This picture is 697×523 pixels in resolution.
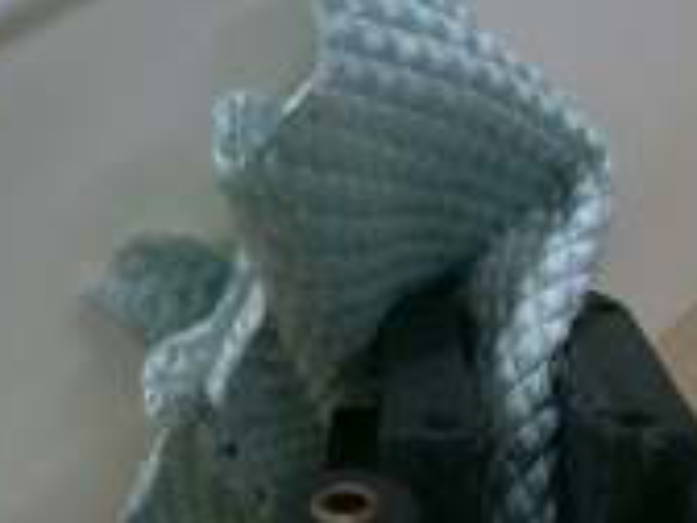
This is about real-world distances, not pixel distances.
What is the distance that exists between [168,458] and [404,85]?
55 millimetres

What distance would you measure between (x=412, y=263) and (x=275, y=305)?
1.6cm

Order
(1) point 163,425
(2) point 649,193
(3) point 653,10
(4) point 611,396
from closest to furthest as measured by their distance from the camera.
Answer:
1. (4) point 611,396
2. (1) point 163,425
3. (3) point 653,10
4. (2) point 649,193

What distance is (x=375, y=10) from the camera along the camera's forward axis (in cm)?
8.4

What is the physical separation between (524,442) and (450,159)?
30 mm

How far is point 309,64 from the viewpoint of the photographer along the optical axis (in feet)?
0.30

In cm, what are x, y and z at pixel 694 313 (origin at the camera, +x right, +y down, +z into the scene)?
(8.2, 1.2, 20.6)

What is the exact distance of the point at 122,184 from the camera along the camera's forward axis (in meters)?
0.09

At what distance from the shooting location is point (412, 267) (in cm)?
9.8

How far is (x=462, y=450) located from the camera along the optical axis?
0.07 m

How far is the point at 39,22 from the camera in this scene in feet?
0.25

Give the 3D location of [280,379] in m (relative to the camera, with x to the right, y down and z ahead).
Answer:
(-0.007, 0.013, 0.102)

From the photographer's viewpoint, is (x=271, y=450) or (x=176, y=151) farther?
(x=271, y=450)

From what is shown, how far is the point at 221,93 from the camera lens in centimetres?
8.8

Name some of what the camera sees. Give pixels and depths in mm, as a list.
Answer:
- pale blue-green cloth (421, 213): 95 mm

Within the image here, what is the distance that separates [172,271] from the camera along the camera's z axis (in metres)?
0.10

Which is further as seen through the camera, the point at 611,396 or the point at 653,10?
the point at 653,10
